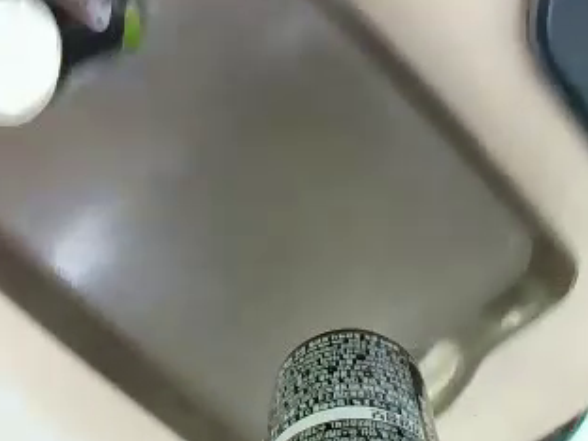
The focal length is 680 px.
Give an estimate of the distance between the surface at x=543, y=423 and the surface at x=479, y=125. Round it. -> 23 cm
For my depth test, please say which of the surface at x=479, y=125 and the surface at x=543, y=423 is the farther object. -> the surface at x=543, y=423
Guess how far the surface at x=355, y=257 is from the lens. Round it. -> 41 cm
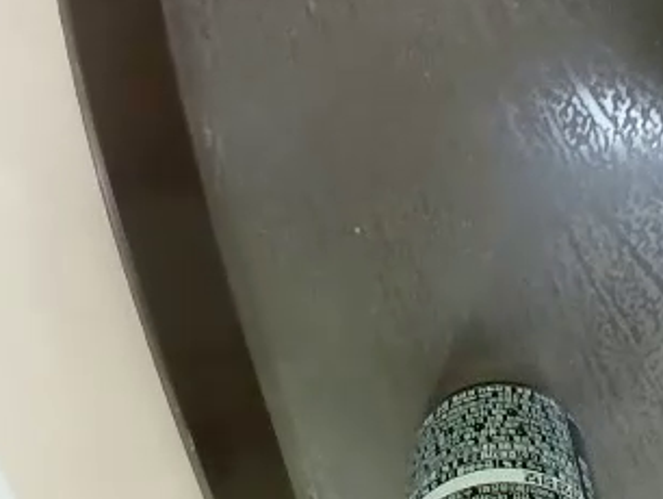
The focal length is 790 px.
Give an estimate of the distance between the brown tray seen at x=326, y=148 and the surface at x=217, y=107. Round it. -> 3 cm
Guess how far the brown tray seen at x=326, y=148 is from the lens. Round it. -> 21 cm
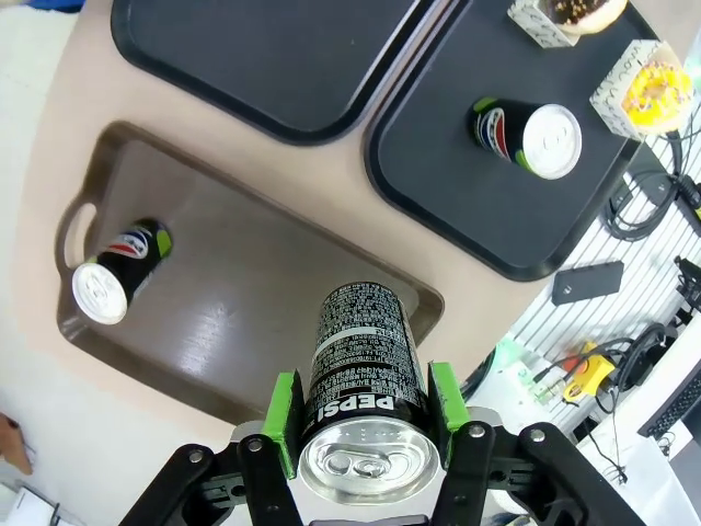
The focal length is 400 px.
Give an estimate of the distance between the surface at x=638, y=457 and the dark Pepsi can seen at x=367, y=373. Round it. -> 86 cm
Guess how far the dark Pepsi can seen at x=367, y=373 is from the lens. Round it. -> 13 cm
